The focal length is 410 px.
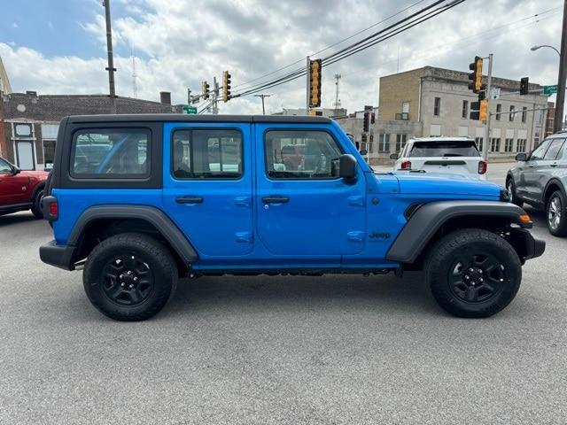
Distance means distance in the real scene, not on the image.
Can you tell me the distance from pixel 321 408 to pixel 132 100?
34.5 m

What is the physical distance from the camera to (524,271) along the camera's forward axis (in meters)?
5.24

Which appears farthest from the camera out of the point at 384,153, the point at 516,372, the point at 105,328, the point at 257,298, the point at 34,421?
the point at 384,153

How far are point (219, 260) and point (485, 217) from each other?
8.22ft

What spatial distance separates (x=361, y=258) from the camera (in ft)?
12.7

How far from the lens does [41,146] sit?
29094 mm

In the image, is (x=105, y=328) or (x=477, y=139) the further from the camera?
(x=477, y=139)

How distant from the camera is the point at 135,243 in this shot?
12.1 ft

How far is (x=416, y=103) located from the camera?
153ft

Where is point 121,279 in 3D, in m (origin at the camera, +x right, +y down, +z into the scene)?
(-1.49, 0.62, 3.80)

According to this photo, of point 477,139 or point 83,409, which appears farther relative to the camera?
point 477,139

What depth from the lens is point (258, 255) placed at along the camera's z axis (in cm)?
383

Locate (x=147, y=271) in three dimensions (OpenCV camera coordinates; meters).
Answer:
(-1.24, 0.54, 3.77)

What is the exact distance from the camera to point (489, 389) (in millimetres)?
2701

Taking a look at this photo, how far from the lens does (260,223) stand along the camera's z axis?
3752 millimetres

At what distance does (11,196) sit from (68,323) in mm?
6269

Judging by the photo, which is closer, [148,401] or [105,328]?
[148,401]

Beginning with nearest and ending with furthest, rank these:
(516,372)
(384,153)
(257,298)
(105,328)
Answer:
1. (516,372)
2. (105,328)
3. (257,298)
4. (384,153)

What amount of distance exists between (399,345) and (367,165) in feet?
5.20

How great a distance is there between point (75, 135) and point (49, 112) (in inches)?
1185

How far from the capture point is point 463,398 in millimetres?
2598

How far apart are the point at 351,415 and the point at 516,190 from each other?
332 inches

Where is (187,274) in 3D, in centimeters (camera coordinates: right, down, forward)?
(-95, 61, 407)
